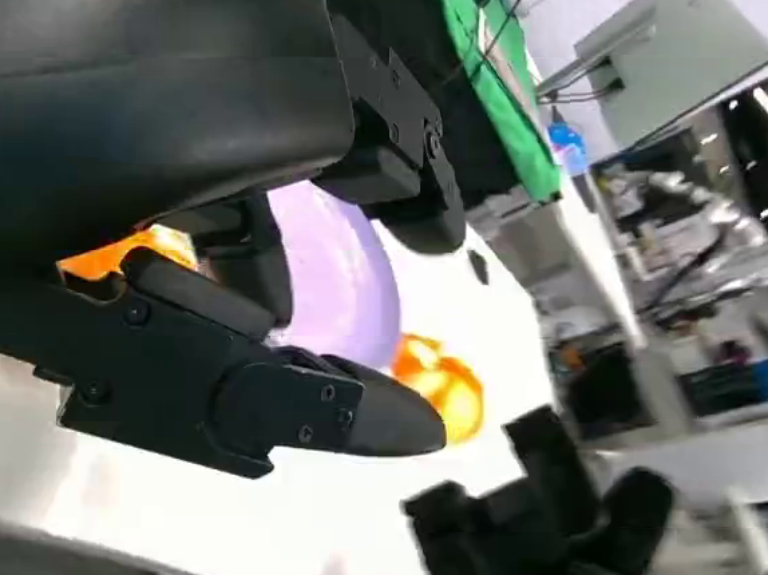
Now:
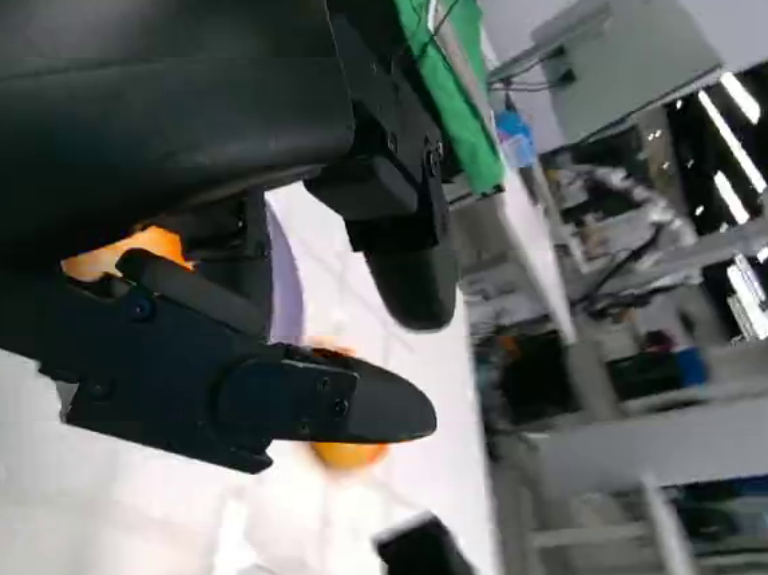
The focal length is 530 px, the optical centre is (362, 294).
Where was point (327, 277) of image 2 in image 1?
[408, 275]
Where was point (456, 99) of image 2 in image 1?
[510, 112]
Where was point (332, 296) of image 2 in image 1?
[415, 291]
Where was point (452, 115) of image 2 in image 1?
[507, 127]
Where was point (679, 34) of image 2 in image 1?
[728, 32]
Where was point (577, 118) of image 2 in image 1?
[627, 124]
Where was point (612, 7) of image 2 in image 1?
[656, 11]
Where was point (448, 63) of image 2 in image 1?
[501, 80]
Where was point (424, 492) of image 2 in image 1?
[511, 473]
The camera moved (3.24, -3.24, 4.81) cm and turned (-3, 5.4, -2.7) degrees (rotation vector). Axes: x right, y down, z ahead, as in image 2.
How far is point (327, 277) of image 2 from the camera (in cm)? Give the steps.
Same point in image 1: (408, 275)
Lens distortion: small
With the camera's turn undone = (408, 275) rotated by (3, -5.4, 2.7) degrees = (360, 248)
Disparity in x = 360 − 327 = 33 px
Pixels from centre = 360 − 362 = -2 px
Depth = (focal length × move right − pixels from centre × move ahead) / disparity = (530 × 3.24 − (-2) × 4.81) / 33 = (1717.2 − (-9.62)) / 33 = 1726.82 / 33 = 52.3 cm
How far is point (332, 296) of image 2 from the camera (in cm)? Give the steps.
Same point in image 1: (415, 291)
Lens distortion: small
With the camera's turn undone = (415, 291) rotated by (3, -5.4, 2.7) degrees = (366, 265)
Disparity in x = 366 − 332 = 34 px
Pixels from centre = 366 − 362 = 4 px
Depth = (focal length × move right − pixels from centre × move ahead) / disparity = (530 × 3.24 − 4 × 4.81) / 34 = (1717.2 − 19.24) / 34 = 1697.96 / 34 = 49.9 cm
